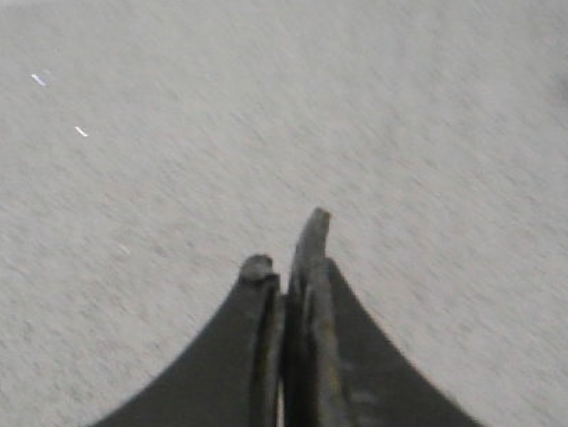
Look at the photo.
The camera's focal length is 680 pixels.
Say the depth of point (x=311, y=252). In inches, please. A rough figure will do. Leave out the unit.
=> 5
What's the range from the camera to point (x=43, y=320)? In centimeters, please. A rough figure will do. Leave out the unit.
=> 41
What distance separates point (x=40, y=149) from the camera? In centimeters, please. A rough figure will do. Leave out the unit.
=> 54
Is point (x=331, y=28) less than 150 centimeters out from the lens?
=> Yep.
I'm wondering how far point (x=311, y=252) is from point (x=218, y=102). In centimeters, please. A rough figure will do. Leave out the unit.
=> 46
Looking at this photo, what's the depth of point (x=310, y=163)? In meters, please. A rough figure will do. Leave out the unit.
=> 0.49
